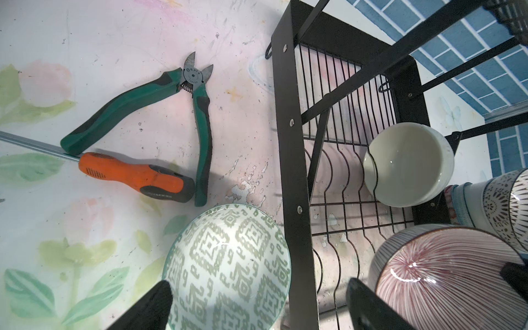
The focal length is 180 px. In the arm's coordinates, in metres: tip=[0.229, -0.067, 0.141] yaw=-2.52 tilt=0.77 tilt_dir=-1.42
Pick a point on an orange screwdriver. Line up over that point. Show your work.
Orange screwdriver: pixel (128, 172)
Where the gripper would land: (209, 252)
Gap right in the image ≈ -0.082 m
Gap up in the image ≈ 0.073 m
Image right, in the arm's axes = (cos(yaw), sin(yaw)) = (cos(-2.52), sin(-2.52)) = (-0.813, -0.582)
Image up, in the arm's axes = (-sin(yaw), cos(yaw)) = (0.582, -0.813)
Move = gap right × image right + gap up × image up = -0.082 × (-0.813, -0.582) + 0.073 × (0.582, -0.813) = (0.109, -0.012) m
New position = tip + move = (0.229, -0.067) + (0.109, -0.012) = (0.338, -0.079) m
Length of the move = √(0.109² + (-0.012)²) = 0.110 m
Lined up before the move (within 0.02 m)? 0.110 ≥ 0.02, so no
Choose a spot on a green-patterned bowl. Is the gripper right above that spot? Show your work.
Green-patterned bowl: pixel (228, 265)
Where the gripper would land: (209, 252)
Gap right in the image ≈ 0.023 m
Gap up in the image ≈ -0.015 m
Image right, in the arm's axes = (cos(yaw), sin(yaw)) = (cos(-2.52), sin(-2.52)) = (-0.813, -0.582)
Image up, in the arm's axes = (-sin(yaw), cos(yaw)) = (0.582, -0.813)
Move = gap right × image right + gap up × image up = 0.023 × (-0.813, -0.582) + (-0.015) × (0.582, -0.813) = (-0.027, -0.001) m
New position = tip + move = (0.229, -0.067) + (-0.027, -0.001) = (0.202, -0.068) m
Length of the move = √((-0.027)² + (-0.001)²) = 0.027 m
Lined up (within 0.02 m)? 0.027 ≥ 0.02, so no
